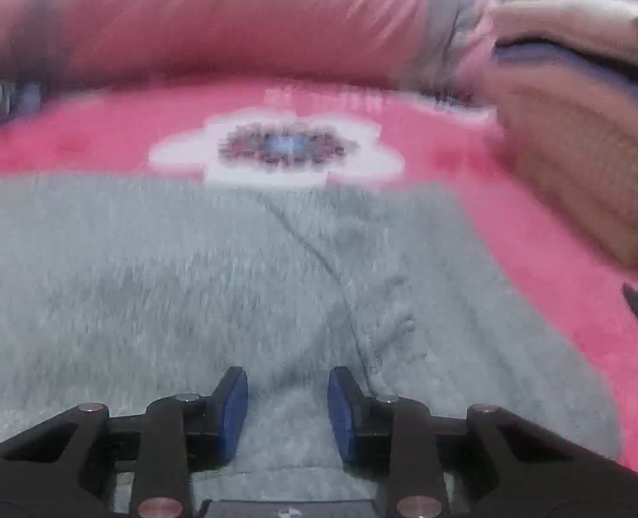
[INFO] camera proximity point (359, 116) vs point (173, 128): Point (173, 128).
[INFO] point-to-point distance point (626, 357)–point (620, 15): 24 centimeters.
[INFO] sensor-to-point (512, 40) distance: 43 centimeters.
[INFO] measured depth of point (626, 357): 20 centimeters.
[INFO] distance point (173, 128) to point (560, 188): 42 centimeters.
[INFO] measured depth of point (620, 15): 23 centimeters.
